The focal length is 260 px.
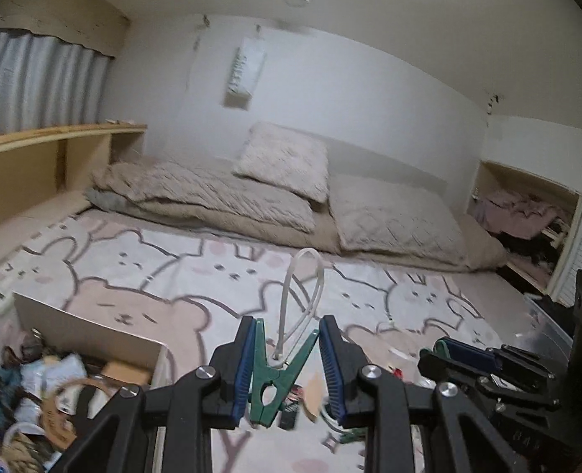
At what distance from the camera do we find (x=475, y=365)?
13.7 centimetres

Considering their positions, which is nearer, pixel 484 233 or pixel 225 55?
pixel 225 55

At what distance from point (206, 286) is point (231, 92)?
87.9 centimetres

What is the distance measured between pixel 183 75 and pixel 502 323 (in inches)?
67.48

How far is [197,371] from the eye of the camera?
7.2 cm

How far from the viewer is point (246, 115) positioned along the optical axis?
1127mm

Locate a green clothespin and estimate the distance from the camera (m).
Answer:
(278,379), 0.098 m

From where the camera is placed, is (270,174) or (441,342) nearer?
(441,342)

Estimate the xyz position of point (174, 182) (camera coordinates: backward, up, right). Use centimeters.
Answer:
(-79.1, 18.7, -39.0)

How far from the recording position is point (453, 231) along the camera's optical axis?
103.9 centimetres

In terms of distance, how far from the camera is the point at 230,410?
62 mm

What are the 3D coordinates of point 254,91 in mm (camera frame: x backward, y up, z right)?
(-1083, 700, -170)

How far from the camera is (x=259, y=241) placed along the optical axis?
0.846 metres

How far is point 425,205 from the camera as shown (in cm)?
111.1

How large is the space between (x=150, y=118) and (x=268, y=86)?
0.604 meters

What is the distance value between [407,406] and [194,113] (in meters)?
1.321

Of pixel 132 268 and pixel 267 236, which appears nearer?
pixel 132 268

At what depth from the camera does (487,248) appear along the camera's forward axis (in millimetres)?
1054
